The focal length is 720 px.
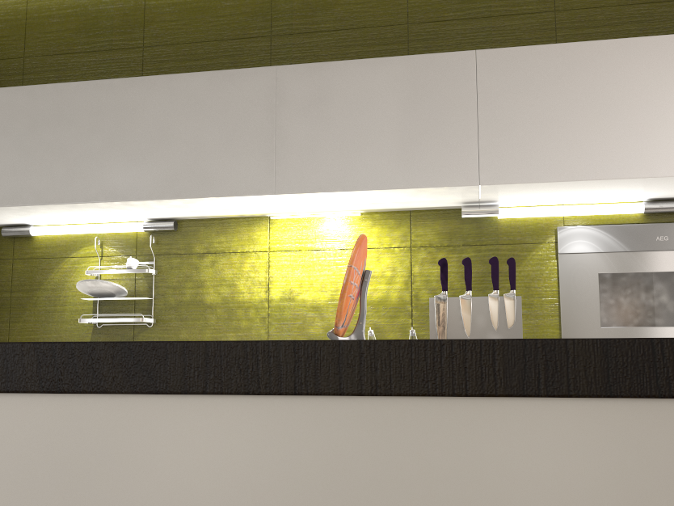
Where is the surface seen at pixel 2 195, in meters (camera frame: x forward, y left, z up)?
(2.49, 1.16, 0.20)

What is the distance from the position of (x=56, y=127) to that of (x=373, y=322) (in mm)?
1288

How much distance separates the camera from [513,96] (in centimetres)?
220

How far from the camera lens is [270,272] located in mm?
2615

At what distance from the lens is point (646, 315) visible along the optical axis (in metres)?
2.33

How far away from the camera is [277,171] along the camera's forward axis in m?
2.31

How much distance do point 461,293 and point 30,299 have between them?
165 centimetres

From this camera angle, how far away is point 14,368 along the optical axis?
752 millimetres

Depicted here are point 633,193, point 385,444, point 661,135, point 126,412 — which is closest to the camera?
point 385,444

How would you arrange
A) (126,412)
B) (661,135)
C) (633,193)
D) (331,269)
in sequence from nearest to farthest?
(126,412) → (661,135) → (633,193) → (331,269)

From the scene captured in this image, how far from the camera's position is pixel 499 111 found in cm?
220

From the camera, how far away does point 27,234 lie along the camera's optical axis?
2790 mm

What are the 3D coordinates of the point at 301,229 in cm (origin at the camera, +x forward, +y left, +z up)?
(261, 13, 9)

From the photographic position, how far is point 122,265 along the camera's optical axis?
2730mm

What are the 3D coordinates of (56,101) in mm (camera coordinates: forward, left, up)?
(2500, 973, 525)

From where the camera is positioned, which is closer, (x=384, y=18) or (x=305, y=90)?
(x=305, y=90)

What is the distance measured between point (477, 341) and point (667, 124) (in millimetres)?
1719

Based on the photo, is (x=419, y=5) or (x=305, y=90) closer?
(x=305, y=90)

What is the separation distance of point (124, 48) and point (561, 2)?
1.67m

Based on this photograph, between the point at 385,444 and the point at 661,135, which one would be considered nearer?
the point at 385,444

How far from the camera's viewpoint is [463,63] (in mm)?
2240

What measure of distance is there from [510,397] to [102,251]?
2358 millimetres

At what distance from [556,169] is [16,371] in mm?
1747
